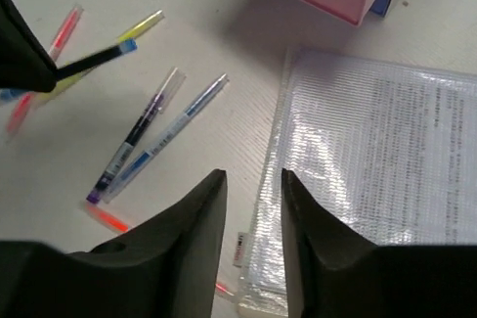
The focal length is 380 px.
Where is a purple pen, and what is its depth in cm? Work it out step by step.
Position in the image: (167, 89)
Edges: (89, 202), (180, 72)
Span in the image = √((180 − 89)² + (202 − 72)²) = 159 px
True span ≈ 14.1 cm
Depth = focal length × true span ÷ span in the image = 380 × 14.1 ÷ 159 = 33.7 cm
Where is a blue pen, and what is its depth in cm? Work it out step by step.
Position in the image: (208, 94)
Edges: (104, 199), (226, 75)
Span in the image = √((226 − 104)² + (199 − 75)²) = 174 px
True span ≈ 15.4 cm
Depth = focal length × true span ÷ span in the image = 380 × 15.4 ÷ 174 = 33.6 cm
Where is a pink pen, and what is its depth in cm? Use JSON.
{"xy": [20, 112], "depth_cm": 36.1}
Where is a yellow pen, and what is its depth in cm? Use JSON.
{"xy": [146, 23], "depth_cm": 38.6}
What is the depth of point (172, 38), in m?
0.379
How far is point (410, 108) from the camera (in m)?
0.337
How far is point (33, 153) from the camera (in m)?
0.346
